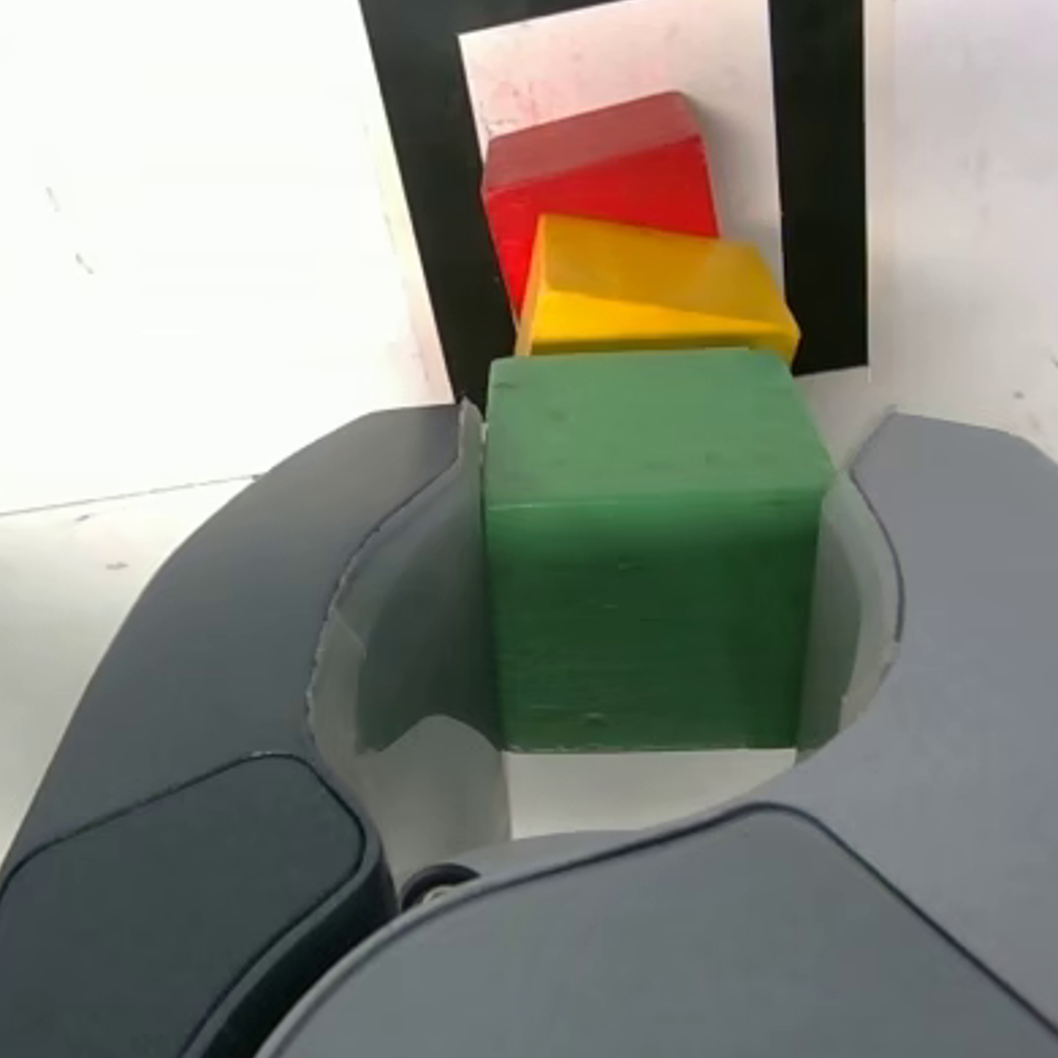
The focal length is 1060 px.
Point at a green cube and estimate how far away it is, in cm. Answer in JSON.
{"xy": [701, 633], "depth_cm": 11.9}
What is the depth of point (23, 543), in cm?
28.6
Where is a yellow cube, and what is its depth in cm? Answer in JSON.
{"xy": [611, 283], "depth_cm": 16.3}
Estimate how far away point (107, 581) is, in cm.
29.2
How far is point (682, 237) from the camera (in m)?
0.18
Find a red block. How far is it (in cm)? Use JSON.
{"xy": [625, 161], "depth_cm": 18.5}
